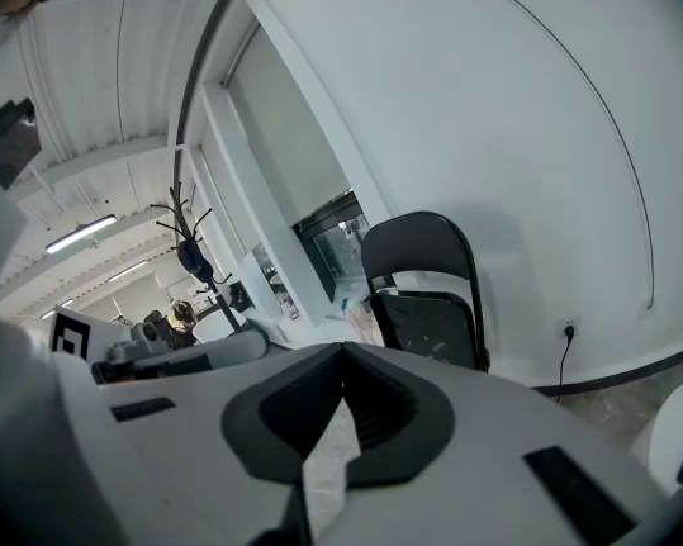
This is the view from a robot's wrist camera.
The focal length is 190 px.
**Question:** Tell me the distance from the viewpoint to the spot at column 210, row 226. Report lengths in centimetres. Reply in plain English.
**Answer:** The depth at the spot at column 210, row 226 is 235.3cm.

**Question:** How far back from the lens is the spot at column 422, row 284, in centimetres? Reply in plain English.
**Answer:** The distance from the camera to the spot at column 422, row 284 is 73.1cm.

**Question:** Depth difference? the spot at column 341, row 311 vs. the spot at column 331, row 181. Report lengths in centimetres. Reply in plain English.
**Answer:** The depth of the spot at column 341, row 311 minus the depth of the spot at column 331, row 181 comes out to 40.5cm.

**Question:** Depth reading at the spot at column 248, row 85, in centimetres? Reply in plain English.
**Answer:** As far as I can tell, the spot at column 248, row 85 is 89.8cm from the camera.

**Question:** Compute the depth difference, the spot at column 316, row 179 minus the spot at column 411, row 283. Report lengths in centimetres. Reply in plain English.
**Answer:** Along the optical axis, the spot at column 316, row 179 lies beyond the spot at column 411, row 283 by 25.0cm.

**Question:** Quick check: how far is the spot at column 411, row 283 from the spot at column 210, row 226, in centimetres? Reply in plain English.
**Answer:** The distance of the spot at column 411, row 283 from the spot at column 210, row 226 is about 275.0cm.

